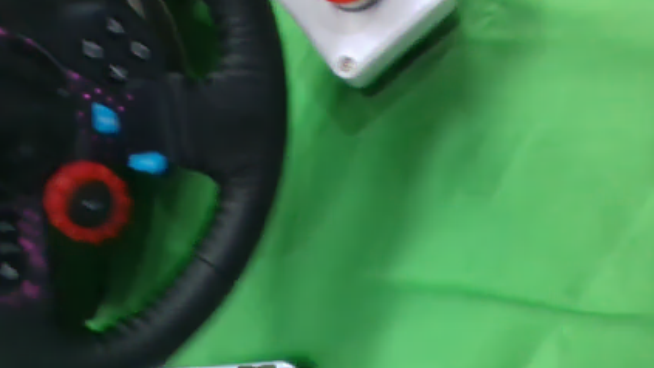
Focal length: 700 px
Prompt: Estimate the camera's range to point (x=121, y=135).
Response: Approximately 31.3 centimeters.

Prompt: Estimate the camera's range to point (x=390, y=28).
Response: Approximately 34.2 centimeters.

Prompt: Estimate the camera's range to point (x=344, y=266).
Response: Approximately 41.2 centimeters.

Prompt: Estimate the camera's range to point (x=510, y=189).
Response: Approximately 39.2 centimeters.

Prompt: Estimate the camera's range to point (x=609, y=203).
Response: Approximately 38.1 centimeters.

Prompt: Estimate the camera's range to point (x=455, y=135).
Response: Approximately 40.0 centimeters.

